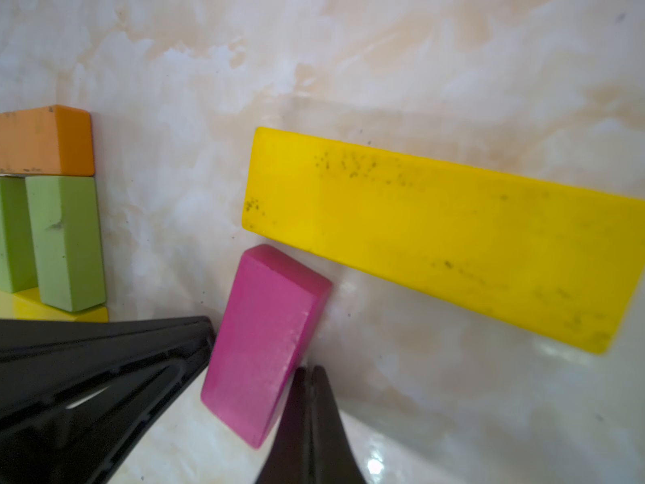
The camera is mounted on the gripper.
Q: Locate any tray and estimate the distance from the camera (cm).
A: No tray in view, so I can't say.
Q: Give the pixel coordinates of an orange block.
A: (31,140)
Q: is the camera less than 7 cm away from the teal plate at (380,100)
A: I can't tell, because I don't see any teal plate.
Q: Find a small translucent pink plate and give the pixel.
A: This image doesn't seem to have a small translucent pink plate in it.
